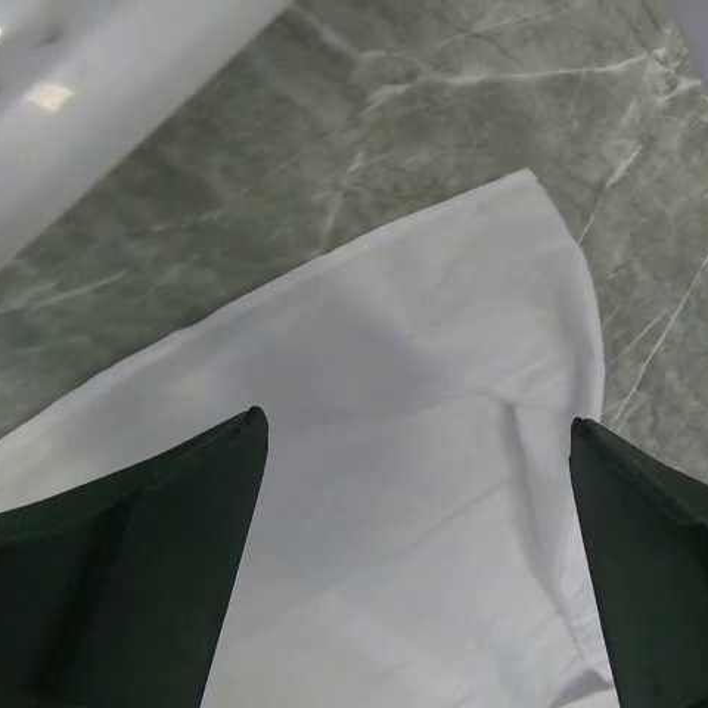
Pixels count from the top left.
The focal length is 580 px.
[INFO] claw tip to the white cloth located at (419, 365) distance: 5.7 in.
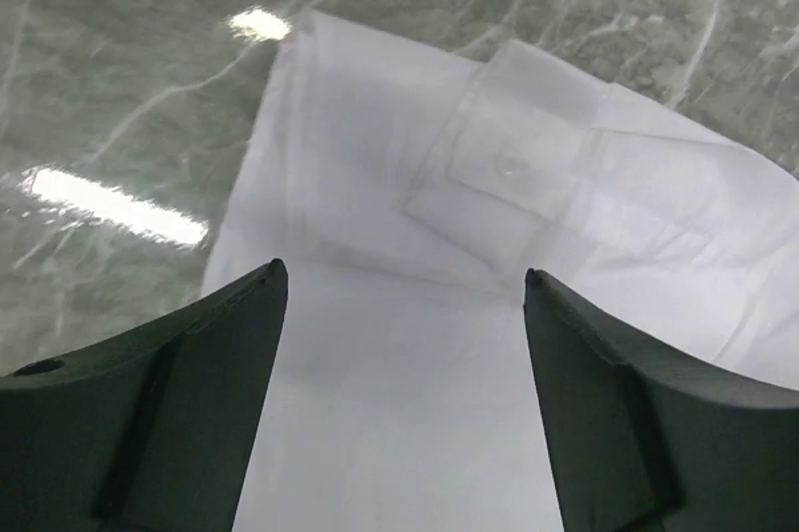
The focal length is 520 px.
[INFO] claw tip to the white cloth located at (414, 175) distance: 4.1 in.
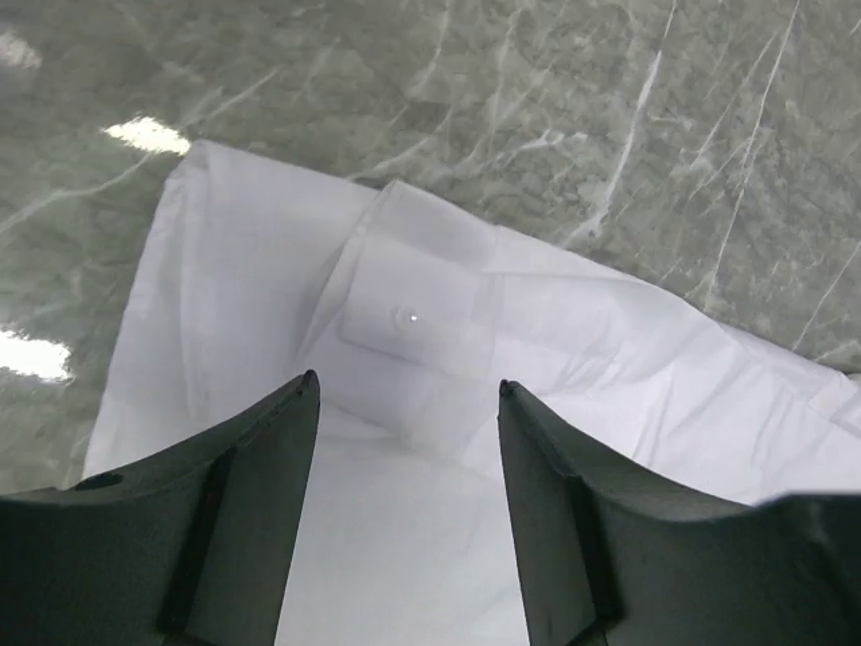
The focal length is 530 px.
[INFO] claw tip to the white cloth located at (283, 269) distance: 3.8 in.
